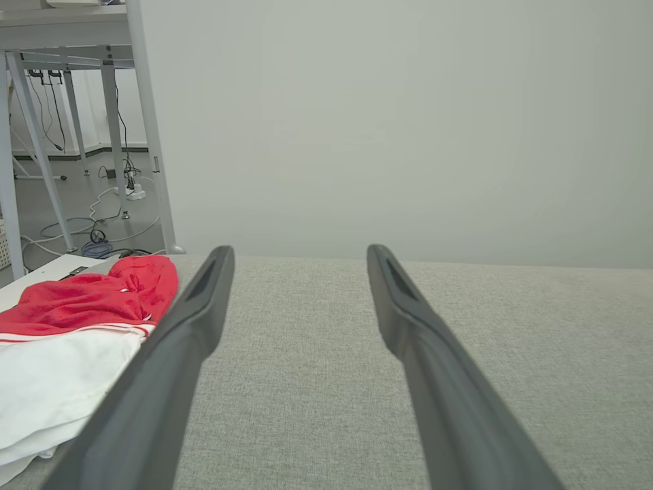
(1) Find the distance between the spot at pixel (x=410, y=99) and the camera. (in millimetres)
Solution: Estimated at 608 millimetres.
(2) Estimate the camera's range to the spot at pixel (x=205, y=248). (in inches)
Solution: About 29.5 inches.
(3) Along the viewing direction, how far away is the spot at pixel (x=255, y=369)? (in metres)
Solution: It's about 0.289 metres away.
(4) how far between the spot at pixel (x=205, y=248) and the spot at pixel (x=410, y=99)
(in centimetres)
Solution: Approximately 53.0 centimetres.
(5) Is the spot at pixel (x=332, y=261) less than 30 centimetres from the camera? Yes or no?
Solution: no
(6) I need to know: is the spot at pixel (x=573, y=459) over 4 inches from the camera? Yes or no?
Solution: yes
